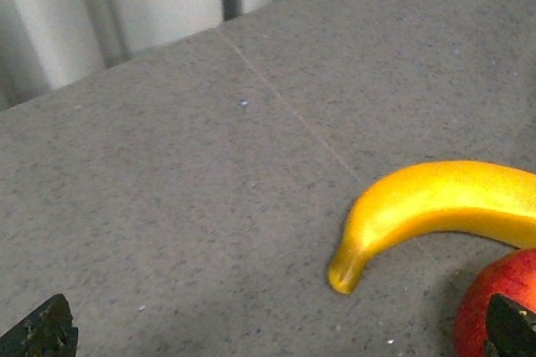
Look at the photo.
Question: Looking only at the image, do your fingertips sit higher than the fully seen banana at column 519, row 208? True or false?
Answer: False.

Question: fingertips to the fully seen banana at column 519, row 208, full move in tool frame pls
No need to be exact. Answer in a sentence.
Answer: You'd move 15 centimeters right, 7 centimeters down and 15 centimeters forward.

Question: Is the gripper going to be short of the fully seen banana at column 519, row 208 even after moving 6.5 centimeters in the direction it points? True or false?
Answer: true

